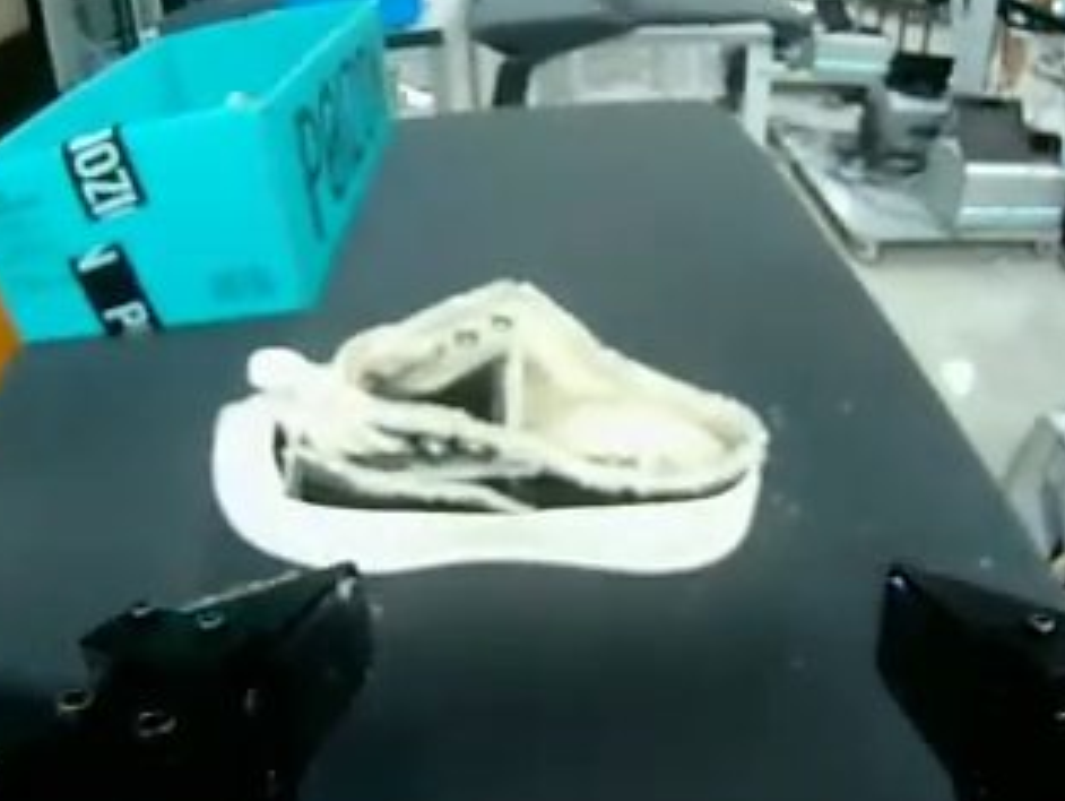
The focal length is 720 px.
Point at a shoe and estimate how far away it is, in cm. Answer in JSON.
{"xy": [476, 429], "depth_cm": 26.7}
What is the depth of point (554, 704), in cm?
25.8
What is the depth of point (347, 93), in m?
0.578
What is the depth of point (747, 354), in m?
0.438
